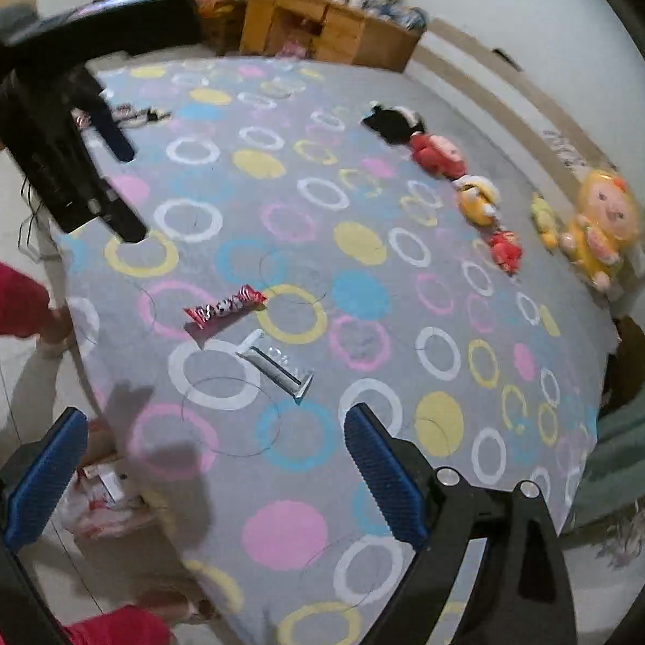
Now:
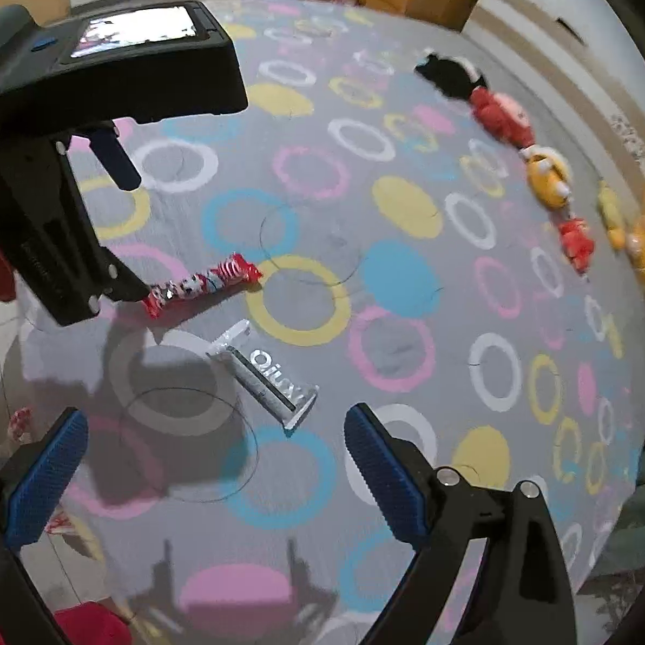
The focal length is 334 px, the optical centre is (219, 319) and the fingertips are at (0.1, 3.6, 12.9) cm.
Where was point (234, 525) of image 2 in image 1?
[271, 471]
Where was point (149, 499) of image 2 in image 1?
[209, 458]
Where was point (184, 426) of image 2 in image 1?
[228, 403]
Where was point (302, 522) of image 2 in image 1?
[317, 466]
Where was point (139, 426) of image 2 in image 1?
[196, 406]
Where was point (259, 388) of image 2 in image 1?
[275, 372]
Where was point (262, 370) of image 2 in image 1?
[276, 360]
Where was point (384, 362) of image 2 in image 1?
[355, 351]
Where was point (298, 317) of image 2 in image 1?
[293, 325]
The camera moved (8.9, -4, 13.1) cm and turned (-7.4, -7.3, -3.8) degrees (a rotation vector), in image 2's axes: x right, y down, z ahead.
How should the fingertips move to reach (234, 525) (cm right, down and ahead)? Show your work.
Same point in image 1: (271, 471)
Lens distortion: too large to triangulate
Estimated depth: about 25.4 cm
Right of the camera: about 1.3 cm
Down from the camera: about 18.2 cm
From the fingertips = (right, down, depth) - fingertips = (1.3, 18.2, 25.4) - (0.1, 3.6, 12.9) = (1.2, 14.6, 12.5) cm
Between the fingers? no
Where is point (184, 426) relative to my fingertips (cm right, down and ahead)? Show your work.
Same point in image 1: (228, 403)
Lens distortion: small
Without the rotation = (228, 403) rotated by (7.4, 7.3, 3.8) degrees = (266, 361)
Parallax in x = 266 - 184 = 82 px
Pixels from centre = 266 - 219 = 47 px
Depth = (focal length * move right - pixels from centre * move ahead) / parallax = (334 * 8.9 - 47 * 13.1) / 82 = (2972.6 - 615.7) / 82 = 2356.9 / 82 = 28.7 cm
Right of the camera: about -3.1 cm
Down from the camera: about 9.6 cm
From the fingertips = (right, down, depth) - fingertips = (-3.1, 9.6, 28.7) - (0.1, 3.6, 12.9) = (-3.2, 6.0, 15.8) cm
Between the fingers? no
